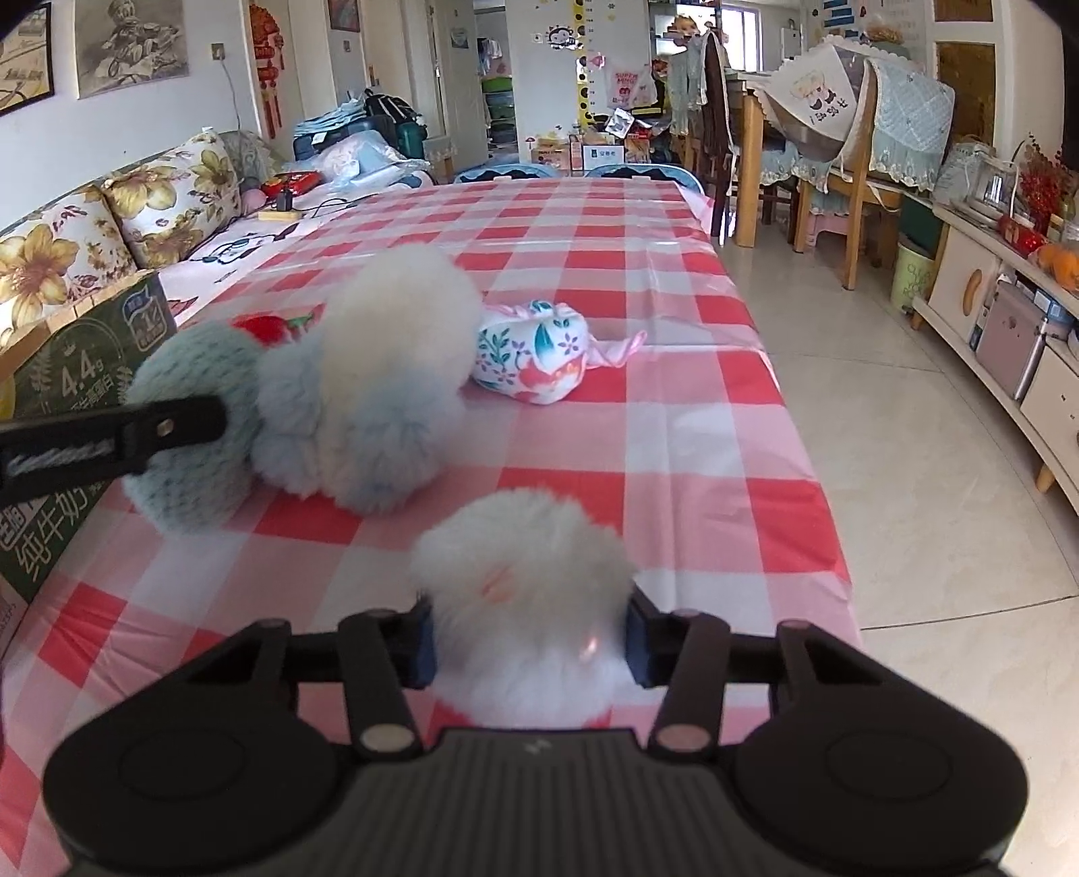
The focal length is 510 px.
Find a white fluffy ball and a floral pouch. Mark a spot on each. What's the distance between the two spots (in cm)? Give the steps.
White fluffy ball: pixel (523, 608), depth ≈ 9.7 cm
Floral pouch: pixel (533, 361), depth ≈ 22.2 cm
Difference in the image plane ≈ 7.6 cm
Depth difference = 22.2 - 9.7 = 12.5 cm
Straight-line distance = sqrt(difference in the image plane^2 + depth difference^2) = sqrt(7.6^2 + 12.5^2) = 14.6 cm
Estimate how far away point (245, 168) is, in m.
1.335
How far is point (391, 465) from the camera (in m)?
0.178
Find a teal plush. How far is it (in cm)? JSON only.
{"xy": [200, 490], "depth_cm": 15.8}
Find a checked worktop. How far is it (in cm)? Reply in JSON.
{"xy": [675, 432], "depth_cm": 21.9}
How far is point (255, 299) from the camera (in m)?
0.428
